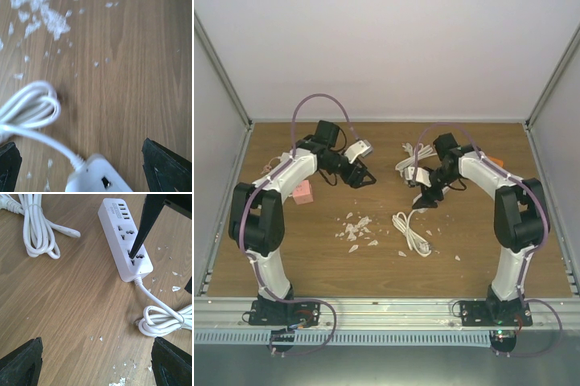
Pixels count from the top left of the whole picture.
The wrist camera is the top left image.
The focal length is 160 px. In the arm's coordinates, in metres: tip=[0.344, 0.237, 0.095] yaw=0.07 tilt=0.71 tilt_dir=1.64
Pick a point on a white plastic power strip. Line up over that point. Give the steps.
White plastic power strip: pixel (94, 178)
Where the gripper would land: (81, 144)
Error right in the picture ≈ 0.011 m
Error up in the picture ≈ -0.028 m
Picture right, in the arm's axes = (cos(yaw), sin(yaw)) = (cos(0.07), sin(0.07)) = (0.998, 0.070)
Picture up, in the arm's axes = (-sin(yaw), cos(yaw)) = (-0.070, 0.998)
Move = error right × picture right + error up × picture up = 0.011 × (0.998, 0.070) + (-0.028) × (-0.070, 0.998) = (0.013, -0.027) m
Goal = tip + move = (0.344, 0.237) + (0.013, -0.027) = (0.357, 0.210) m
Length of the move = √(0.013² + (-0.027)²) = 0.030 m
Lined up to begin with (within 0.02 m)? 0.030 ≥ 0.02, so no
